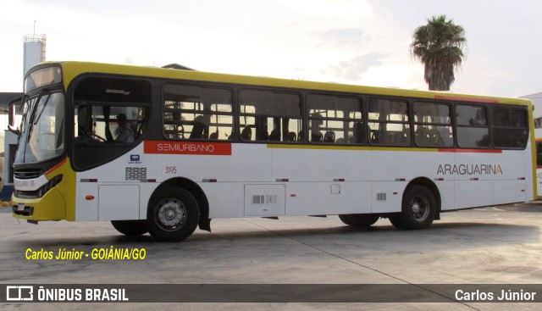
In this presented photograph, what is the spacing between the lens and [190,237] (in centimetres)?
1288

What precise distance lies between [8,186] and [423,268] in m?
30.8

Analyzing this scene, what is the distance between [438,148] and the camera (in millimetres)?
15219

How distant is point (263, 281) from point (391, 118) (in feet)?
25.9

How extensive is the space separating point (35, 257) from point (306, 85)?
21.9 feet

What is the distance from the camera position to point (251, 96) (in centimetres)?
1258

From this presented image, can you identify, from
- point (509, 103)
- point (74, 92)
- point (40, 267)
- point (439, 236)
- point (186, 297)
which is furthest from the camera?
point (509, 103)

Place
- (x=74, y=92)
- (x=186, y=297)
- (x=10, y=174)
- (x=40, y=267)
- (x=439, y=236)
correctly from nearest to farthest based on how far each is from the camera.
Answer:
(x=186, y=297) < (x=40, y=267) < (x=74, y=92) < (x=439, y=236) < (x=10, y=174)

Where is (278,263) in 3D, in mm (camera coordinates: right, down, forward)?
(112, 1671, 9367)

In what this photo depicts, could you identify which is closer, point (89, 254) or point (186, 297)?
point (186, 297)

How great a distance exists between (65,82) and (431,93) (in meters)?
8.97

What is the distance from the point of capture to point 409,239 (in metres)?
12.9

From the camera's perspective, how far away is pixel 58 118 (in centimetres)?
1094

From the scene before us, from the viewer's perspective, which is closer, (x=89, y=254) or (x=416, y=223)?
(x=89, y=254)

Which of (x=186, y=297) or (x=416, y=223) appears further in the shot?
(x=416, y=223)

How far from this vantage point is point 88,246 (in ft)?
37.2

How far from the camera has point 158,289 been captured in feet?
23.5

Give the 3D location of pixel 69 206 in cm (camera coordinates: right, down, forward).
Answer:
(-355, 90, 1065)

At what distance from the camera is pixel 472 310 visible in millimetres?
6324

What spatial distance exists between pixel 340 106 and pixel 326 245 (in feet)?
11.9

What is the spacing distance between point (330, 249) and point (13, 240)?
6561 millimetres

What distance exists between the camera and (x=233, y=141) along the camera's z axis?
1236 centimetres

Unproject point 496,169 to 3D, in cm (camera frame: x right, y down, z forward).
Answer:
(608, 39, 1625)
